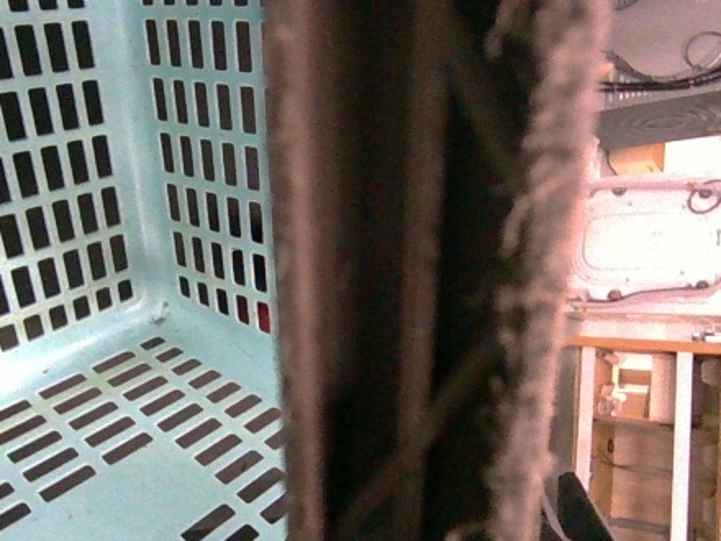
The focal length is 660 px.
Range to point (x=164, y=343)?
35.3 centimeters
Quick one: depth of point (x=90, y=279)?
34.1 centimeters
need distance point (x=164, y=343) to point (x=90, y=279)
5.1 centimeters
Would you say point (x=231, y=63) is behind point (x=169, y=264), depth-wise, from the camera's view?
No
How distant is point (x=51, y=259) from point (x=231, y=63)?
13.5 centimeters
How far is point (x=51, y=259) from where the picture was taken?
32.0 centimeters
